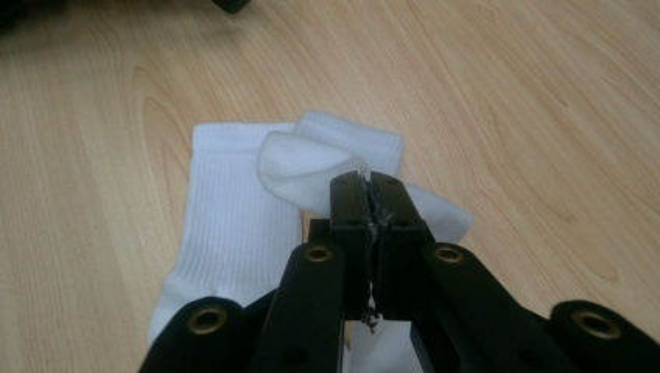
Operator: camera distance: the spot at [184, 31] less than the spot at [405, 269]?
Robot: No
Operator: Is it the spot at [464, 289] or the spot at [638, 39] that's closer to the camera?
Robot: The spot at [464, 289]
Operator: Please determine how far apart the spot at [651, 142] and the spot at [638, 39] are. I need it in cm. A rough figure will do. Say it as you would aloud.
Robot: Ten centimetres
